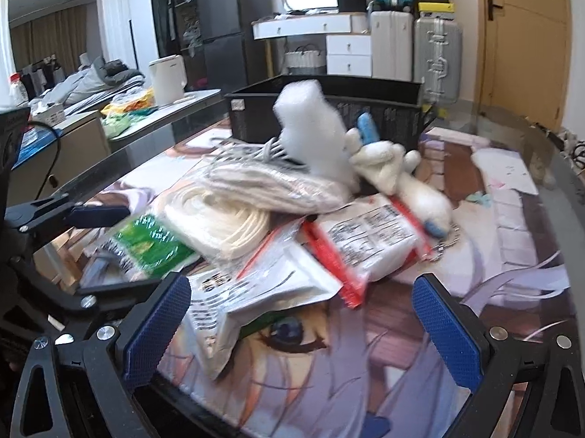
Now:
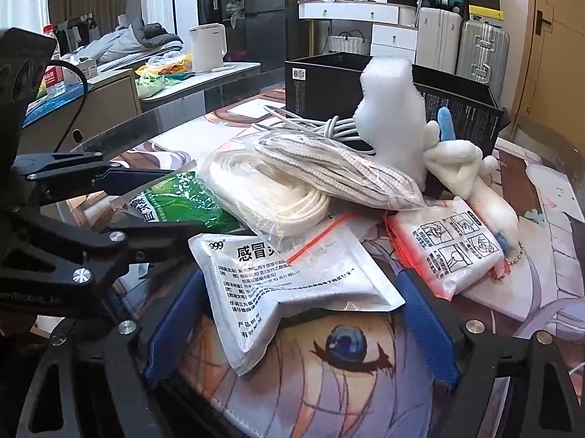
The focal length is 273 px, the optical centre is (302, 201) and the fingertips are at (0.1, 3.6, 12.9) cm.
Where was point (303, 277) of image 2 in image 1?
[251, 287]
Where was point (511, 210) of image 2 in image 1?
[441, 197]
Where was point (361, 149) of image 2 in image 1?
[293, 165]
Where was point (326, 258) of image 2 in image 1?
[269, 267]
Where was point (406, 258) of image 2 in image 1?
[326, 254]
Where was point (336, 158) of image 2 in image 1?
[267, 178]
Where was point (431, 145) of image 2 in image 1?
[355, 151]
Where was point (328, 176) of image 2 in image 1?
[264, 194]
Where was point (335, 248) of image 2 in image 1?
[278, 255]
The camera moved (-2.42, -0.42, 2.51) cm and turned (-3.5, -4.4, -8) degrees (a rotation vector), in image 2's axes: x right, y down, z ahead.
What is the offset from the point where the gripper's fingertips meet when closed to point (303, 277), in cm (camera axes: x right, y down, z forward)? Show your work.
Same point in image 1: (251, 287)
Lens distortion: too large to triangulate
Depth by eye ≈ 10.7 cm
Right of the camera = (x − centre x) × depth / focal length = (303 − 302) × 10.7 / 273 = 0.0 cm
Down from the camera = (y − centre y) × depth / focal length = (277 − 201) × 10.7 / 273 = 3.0 cm
Offset = (right, down, depth) − fingertips = (0.0, 3.0, 10.7) − (0.1, 3.6, 12.9) = (-0.1, -0.6, -2.2) cm
Between the fingers? maybe
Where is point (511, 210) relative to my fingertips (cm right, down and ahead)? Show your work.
Same point in image 1: (441, 197)
Lens distortion: too large to triangulate
Depth by eye ≈ 12.9 cm
Right of the camera ≈ 12.7 cm
Down from the camera ≈ 0.5 cm
Offset = (right, down, depth) − fingertips = (12.7, 0.5, 12.9) − (0.1, 3.6, 12.9) = (12.6, -3.1, 0.0) cm
Between the fingers? no
